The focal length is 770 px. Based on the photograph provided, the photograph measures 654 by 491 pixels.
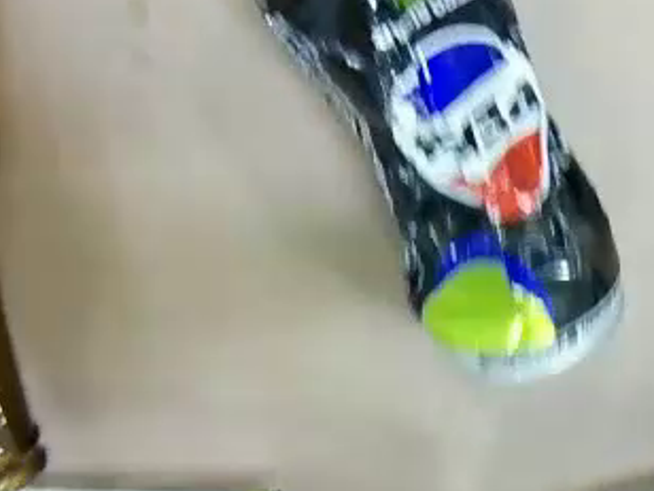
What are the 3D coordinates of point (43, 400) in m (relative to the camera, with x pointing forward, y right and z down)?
(0.229, -0.090, 0.047)

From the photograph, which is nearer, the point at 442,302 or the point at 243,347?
the point at 442,302

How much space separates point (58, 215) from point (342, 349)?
0.314 feet

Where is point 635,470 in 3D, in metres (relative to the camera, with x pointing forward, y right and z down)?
(0.272, 0.118, 0.088)

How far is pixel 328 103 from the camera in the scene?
0.714 feet

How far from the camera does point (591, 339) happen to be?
19.1cm

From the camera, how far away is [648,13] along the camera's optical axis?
223 mm

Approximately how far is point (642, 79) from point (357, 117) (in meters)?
0.103

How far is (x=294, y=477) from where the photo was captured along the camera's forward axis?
24.9cm

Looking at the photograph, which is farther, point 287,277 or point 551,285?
point 287,277

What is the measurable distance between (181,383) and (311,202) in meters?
0.069

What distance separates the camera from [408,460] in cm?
25.4

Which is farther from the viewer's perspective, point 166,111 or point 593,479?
point 593,479

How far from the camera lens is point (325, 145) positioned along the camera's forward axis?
0.726 ft

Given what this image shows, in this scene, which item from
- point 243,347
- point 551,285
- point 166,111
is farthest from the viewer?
point 243,347

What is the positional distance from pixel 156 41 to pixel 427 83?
82 mm

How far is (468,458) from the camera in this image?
0.258 metres

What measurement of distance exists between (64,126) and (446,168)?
0.353ft

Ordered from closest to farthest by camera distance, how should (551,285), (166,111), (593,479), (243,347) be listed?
1. (551,285)
2. (166,111)
3. (243,347)
4. (593,479)

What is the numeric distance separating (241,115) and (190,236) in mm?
38

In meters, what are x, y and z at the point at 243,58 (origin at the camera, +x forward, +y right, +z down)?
(0.211, -0.024, -0.052)

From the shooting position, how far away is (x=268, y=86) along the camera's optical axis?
214 millimetres

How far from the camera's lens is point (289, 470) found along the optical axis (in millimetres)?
248
